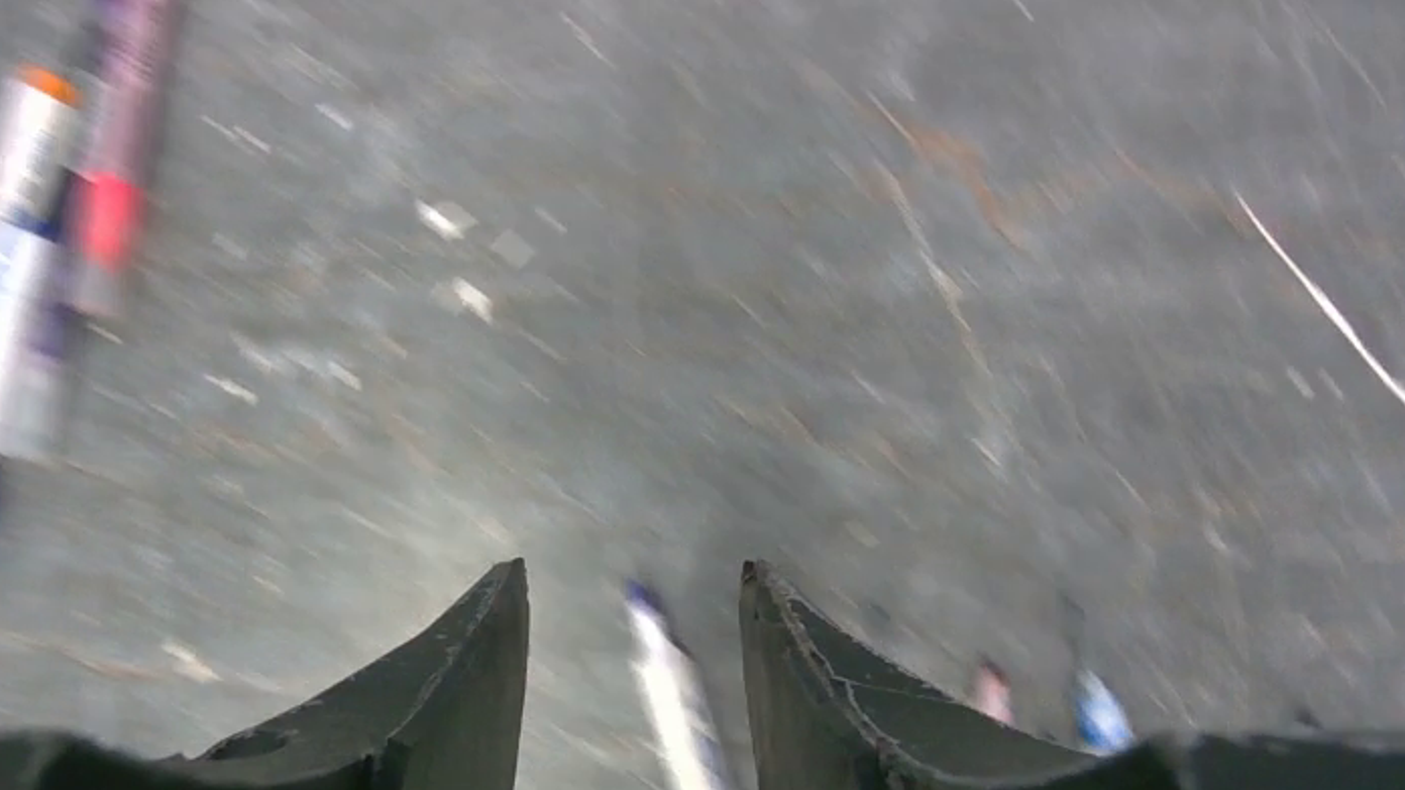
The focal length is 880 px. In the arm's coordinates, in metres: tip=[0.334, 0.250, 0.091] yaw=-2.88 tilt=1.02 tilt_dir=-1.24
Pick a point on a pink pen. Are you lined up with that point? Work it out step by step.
Pink pen: pixel (128, 75)
Where the gripper would land, going straight down: (670, 585)
Error right in the picture ≈ -0.163 m
Error up in the picture ≈ 0.152 m
Picture right, in the arm's axes = (cos(yaw), sin(yaw)) = (cos(-2.88), sin(-2.88)) = (-0.966, -0.259)
Picture up, in the arm's axes = (-sin(yaw), cos(yaw)) = (0.259, -0.966)
Move = error right · picture right + error up · picture up = -0.163 · (-0.966, -0.259) + 0.152 · (0.259, -0.966) = (0.197, -0.105) m
Target = tip + move = (0.334, 0.250) + (0.197, -0.105) = (0.531, 0.145) m
Distance to move = √(0.197² + (-0.105)²) = 0.223 m
Lined up (within 0.02 m)? 0.223 ≥ 0.02, so no
